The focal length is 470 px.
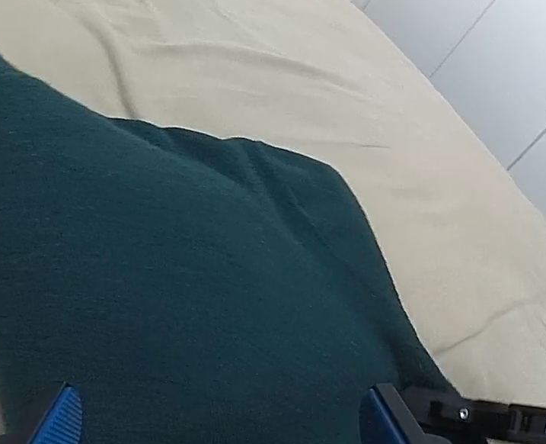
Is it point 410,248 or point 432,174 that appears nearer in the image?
point 410,248

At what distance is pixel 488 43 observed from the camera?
1688 mm

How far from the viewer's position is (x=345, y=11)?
994 millimetres

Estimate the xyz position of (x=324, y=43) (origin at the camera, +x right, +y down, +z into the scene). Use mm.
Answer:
(78, -259, 654)

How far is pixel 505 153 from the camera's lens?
1.717 meters

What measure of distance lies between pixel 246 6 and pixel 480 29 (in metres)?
1.512

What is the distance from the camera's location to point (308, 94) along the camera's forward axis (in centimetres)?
46.6

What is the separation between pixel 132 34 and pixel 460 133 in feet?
2.125

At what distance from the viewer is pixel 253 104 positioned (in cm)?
38.0

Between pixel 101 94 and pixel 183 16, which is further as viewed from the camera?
pixel 183 16

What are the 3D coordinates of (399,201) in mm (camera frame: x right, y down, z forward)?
(112, -20, 410)

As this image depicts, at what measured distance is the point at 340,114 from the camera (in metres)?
0.479

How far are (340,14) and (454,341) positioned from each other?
78.3cm

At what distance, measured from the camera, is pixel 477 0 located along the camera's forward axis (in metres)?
1.680

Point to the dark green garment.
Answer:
[174,355]

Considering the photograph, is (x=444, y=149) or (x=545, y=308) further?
(x=444, y=149)

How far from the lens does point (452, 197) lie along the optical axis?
515mm

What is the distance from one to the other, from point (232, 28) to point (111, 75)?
0.237 meters
